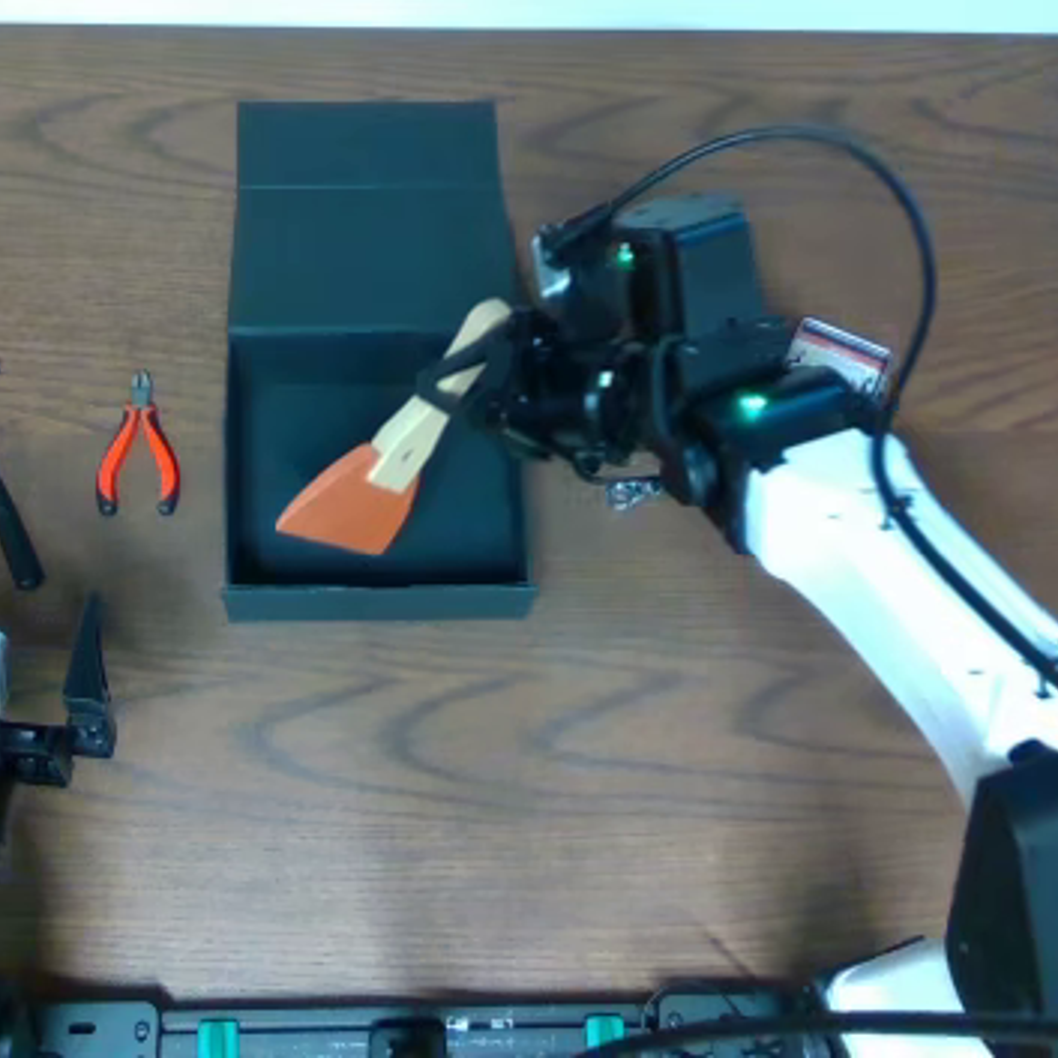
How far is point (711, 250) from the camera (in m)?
0.62
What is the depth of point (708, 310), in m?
0.63
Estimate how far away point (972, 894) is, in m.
0.47
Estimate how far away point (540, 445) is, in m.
0.73
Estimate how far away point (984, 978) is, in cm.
48.2
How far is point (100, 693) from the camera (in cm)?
69.9
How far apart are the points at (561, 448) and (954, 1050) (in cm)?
34.3
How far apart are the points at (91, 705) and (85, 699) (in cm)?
0.5
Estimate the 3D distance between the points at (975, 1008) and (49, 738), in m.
0.43
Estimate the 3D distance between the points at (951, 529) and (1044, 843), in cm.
14.7
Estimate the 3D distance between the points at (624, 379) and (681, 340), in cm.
4.8
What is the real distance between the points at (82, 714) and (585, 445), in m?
0.30
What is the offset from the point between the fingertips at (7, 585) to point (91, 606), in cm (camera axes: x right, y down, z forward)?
4.9, 1.1, -1.2
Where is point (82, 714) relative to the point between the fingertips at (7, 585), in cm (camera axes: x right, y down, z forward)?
5.1, 6.4, -4.6
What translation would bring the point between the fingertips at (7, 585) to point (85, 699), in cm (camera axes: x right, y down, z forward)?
5.5, 5.5, -5.8
